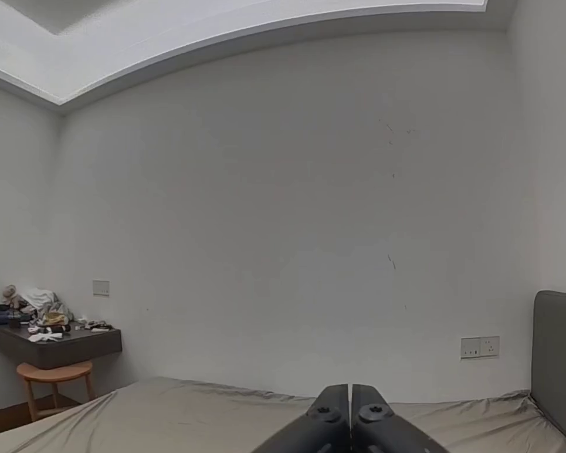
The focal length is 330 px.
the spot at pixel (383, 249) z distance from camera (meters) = 1.41
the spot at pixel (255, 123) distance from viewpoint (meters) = 1.73
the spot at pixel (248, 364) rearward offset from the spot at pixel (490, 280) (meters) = 0.35
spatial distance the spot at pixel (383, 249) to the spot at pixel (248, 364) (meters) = 0.87
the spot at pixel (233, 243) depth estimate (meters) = 1.68
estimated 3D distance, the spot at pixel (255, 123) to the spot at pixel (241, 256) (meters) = 0.69
